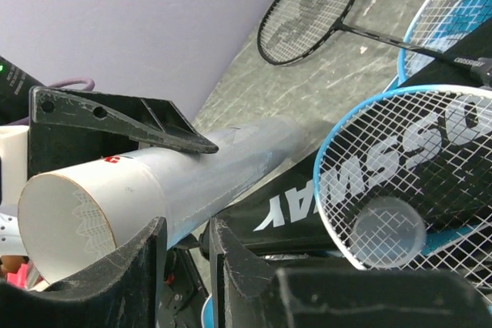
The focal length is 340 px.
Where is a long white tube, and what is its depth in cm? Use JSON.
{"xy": [90, 202], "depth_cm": 14.7}
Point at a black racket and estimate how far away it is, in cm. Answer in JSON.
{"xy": [300, 22], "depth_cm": 60.7}
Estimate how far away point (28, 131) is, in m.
0.227
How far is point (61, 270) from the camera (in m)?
0.171
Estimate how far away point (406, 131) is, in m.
0.353
